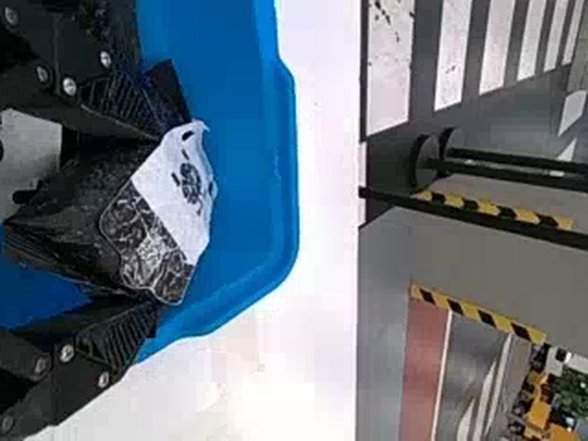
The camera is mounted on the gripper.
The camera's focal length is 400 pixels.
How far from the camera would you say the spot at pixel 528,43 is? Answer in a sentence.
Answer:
The spot at pixel 528,43 sits about 3.44 m away.
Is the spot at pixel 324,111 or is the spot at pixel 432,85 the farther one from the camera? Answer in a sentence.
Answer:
The spot at pixel 432,85 lies farther out.
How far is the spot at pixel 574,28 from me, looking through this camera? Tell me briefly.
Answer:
Approximately 4.77 m.
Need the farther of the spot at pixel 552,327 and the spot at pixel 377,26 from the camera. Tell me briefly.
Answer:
The spot at pixel 552,327, by depth.
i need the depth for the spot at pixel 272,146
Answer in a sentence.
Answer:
It's about 0.21 m away.
